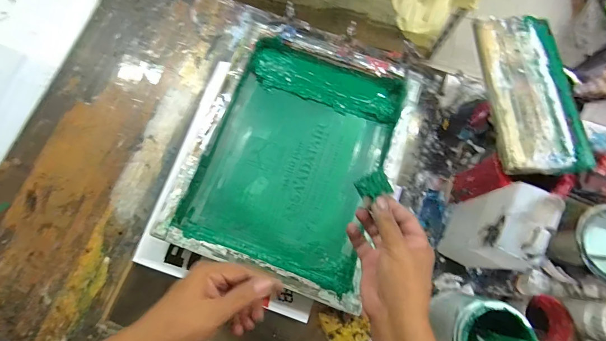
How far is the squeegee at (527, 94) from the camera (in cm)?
50.8
